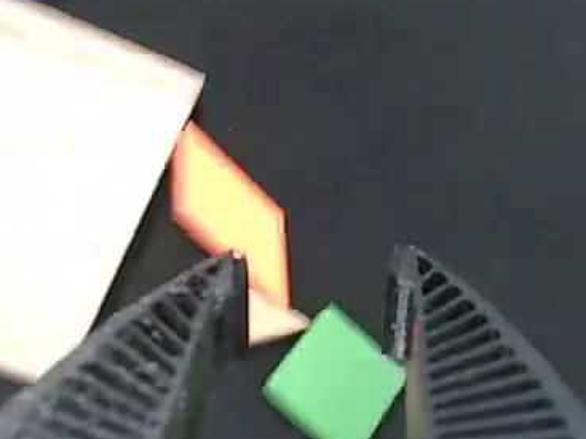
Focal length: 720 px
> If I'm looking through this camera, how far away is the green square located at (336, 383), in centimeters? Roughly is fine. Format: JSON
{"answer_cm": 23}
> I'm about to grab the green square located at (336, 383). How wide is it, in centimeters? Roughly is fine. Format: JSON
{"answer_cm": 4}
